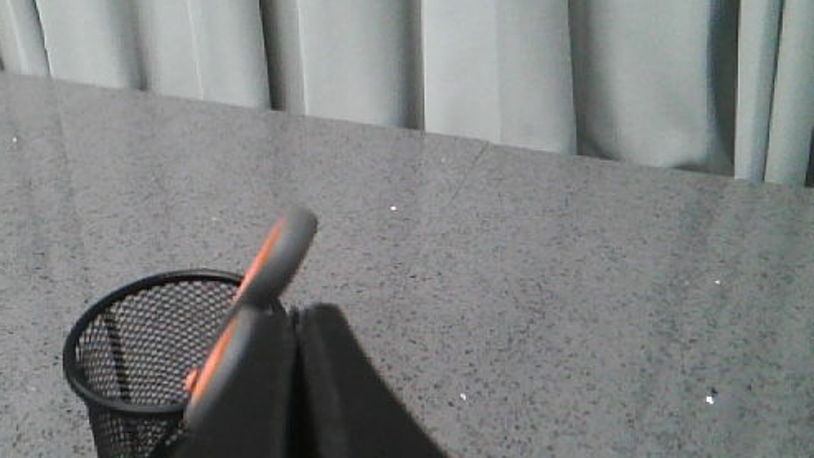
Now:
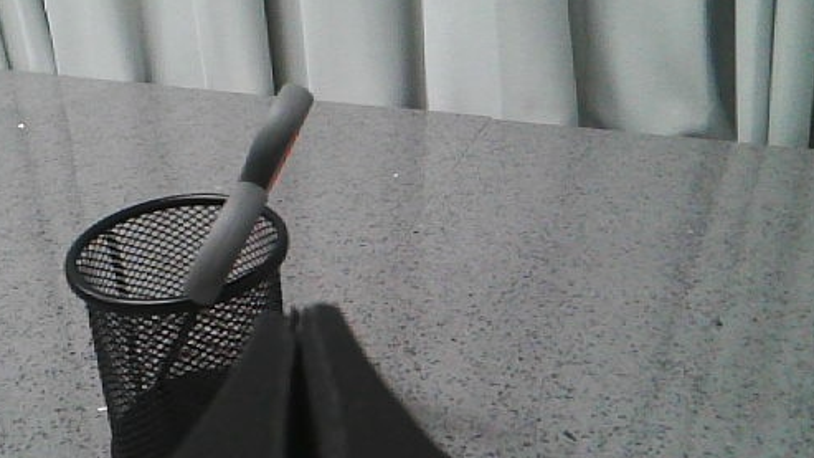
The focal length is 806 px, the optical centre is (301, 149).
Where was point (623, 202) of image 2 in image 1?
[620, 245]
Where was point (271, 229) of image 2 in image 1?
hidden
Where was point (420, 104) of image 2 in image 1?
[417, 123]
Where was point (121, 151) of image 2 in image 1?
[116, 170]
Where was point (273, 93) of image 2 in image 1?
[269, 107]
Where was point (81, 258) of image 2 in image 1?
[79, 345]
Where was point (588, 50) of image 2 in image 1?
[588, 75]
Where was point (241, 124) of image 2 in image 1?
[237, 142]
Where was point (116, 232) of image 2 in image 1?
[114, 311]
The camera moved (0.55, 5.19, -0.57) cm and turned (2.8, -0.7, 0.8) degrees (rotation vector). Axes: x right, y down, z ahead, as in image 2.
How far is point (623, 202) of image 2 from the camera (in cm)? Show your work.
In image 1: (620, 245)
Lens distortion: small
Corrected for the turn = (620, 245) rotated by (-2.8, 0.7, -0.8) degrees = (635, 281)
Shift in y = 281 - 202 = 79 px
Pixels from centre = 281 - 149 = 132 px
Depth = (focal length * move down - pixels from centre * move ahead) / shift = (806 * 5.19 - 132 * (-0.57)) / 79 = (4183.14 - (-75.24)) / 79 = 4258.38 / 79 = 53.9 cm
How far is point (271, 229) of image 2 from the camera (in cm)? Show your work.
In image 1: hidden, so can't triangulate
Depth by eye ~ 33.8 cm
